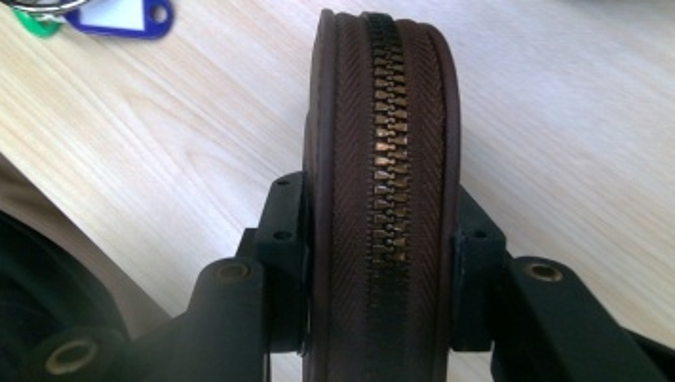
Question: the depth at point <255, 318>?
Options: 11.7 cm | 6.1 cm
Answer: 6.1 cm

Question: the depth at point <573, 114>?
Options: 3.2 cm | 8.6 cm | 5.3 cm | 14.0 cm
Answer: 14.0 cm

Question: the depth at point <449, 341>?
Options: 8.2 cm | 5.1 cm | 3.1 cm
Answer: 8.2 cm

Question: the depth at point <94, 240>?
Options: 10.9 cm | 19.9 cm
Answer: 19.9 cm

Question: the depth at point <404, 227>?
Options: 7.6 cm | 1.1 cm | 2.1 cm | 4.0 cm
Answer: 7.6 cm

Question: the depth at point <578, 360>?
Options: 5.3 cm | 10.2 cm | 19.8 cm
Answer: 5.3 cm

